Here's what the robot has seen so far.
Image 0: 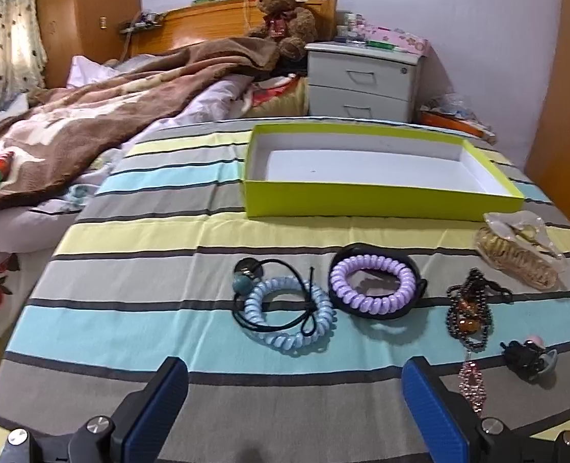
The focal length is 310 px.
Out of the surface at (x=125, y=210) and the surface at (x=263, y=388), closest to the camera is the surface at (x=263, y=388).
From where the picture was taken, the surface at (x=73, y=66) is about 148 cm away.
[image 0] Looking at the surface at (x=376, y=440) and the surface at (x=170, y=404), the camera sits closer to the surface at (x=170, y=404).
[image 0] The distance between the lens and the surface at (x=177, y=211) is 27 cm.
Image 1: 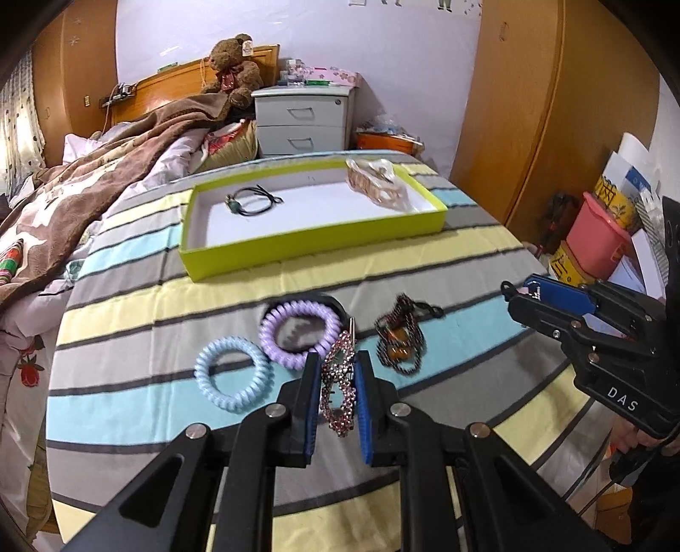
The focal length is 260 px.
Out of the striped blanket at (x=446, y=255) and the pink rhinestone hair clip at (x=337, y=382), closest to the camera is the pink rhinestone hair clip.
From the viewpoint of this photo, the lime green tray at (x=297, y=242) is 23 cm away.
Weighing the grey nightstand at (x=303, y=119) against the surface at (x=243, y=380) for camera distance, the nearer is the surface at (x=243, y=380).
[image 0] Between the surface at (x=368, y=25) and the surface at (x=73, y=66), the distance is 175 cm.
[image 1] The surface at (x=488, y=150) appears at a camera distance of 82 cm.
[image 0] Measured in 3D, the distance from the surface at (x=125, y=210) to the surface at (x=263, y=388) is 23 cm.
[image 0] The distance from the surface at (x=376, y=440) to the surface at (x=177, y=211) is 24 cm.
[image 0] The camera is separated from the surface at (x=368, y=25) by 115 cm.
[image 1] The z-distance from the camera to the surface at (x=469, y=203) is 35 cm.
